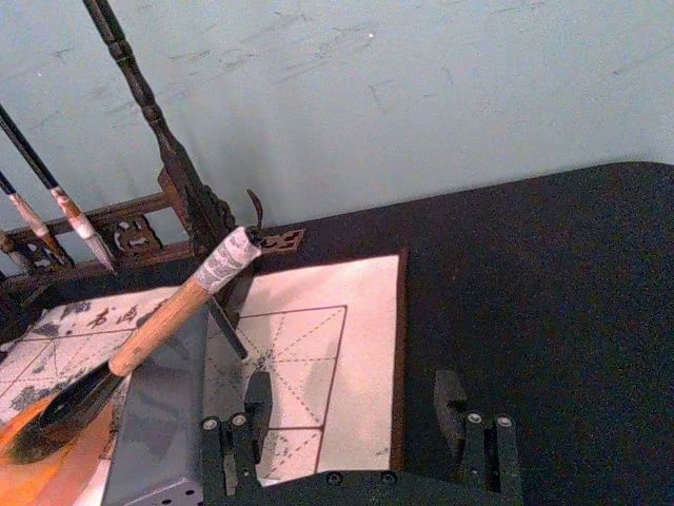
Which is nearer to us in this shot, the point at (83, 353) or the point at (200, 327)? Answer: the point at (200, 327)
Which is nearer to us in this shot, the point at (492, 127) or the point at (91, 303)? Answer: the point at (492, 127)
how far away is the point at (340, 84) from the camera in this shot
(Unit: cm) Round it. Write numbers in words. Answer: thirty-six centimetres
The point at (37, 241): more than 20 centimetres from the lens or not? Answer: yes
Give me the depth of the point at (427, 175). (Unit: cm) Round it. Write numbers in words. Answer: thirty-nine centimetres
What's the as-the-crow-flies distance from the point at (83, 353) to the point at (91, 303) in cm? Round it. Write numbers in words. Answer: eight centimetres
